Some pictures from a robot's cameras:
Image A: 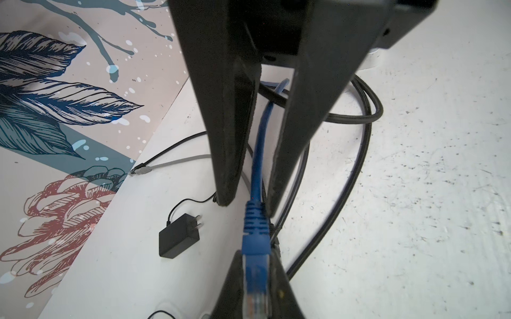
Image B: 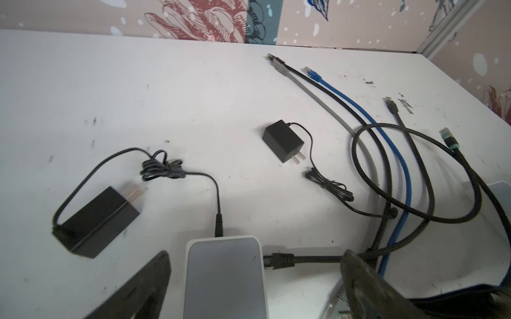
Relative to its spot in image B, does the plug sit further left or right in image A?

right

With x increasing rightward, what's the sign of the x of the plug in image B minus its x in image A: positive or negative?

negative

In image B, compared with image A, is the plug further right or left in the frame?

left

